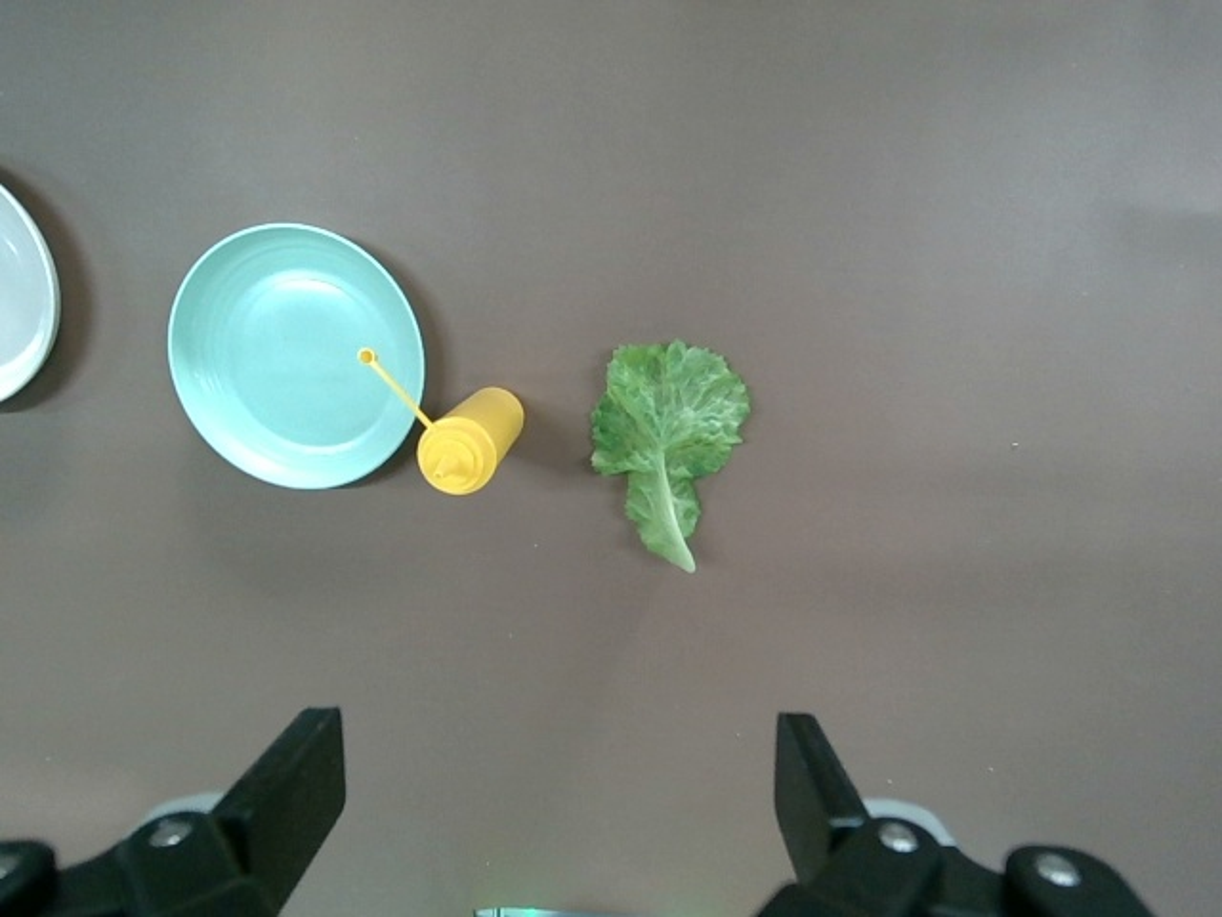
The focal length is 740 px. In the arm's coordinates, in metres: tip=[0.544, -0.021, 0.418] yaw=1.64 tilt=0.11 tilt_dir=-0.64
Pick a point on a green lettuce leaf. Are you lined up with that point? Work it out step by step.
Green lettuce leaf: at (665, 428)
Going straight down, the gripper lands at: (632, 435)
Error right in the image: about 0.024 m
Error up in the image: about 0.006 m
Image right, in the arm's axes = (cos(yaw), sin(yaw)) = (cos(1.64), sin(1.64)) = (-0.069, 0.998)
Image up, in the arm's axes = (-sin(yaw), cos(yaw)) = (-0.998, -0.069)
Move = error right * image right + error up * image up = 0.024 * (-0.069, 0.998) + 0.006 * (-0.998, -0.069) = (-0.008, 0.024) m
Goal = tip + move = (0.544, -0.021) + (-0.008, 0.024) = (0.536, 0.003) m
Distance to move = sqrt((-0.008)^2 + 0.024^2) = 0.025 m
Lined up (within 0.02 m)? 0.025 >= 0.02, so no
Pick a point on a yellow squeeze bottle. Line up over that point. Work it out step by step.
Yellow squeeze bottle: at (468, 440)
Going straight down, the gripper lands at: (632, 435)
Error right in the image: about -0.090 m
Error up in the image: about 0.019 m
Image right, in the arm's axes = (cos(yaw), sin(yaw)) = (cos(1.64), sin(1.64)) = (-0.069, 0.998)
Image up, in the arm's axes = (-sin(yaw), cos(yaw)) = (-0.998, -0.069)
Move = error right * image right + error up * image up = -0.090 * (-0.069, 0.998) + 0.019 * (-0.998, -0.069) = (-0.013, -0.091) m
Goal = tip + move = (0.544, -0.021) + (-0.013, -0.091) = (0.531, -0.112) m
Distance to move = sqrt((-0.013)^2 + (-0.091)^2) = 0.092 m
Lined up before the move (within 0.02 m)? 0.092 >= 0.02, so no
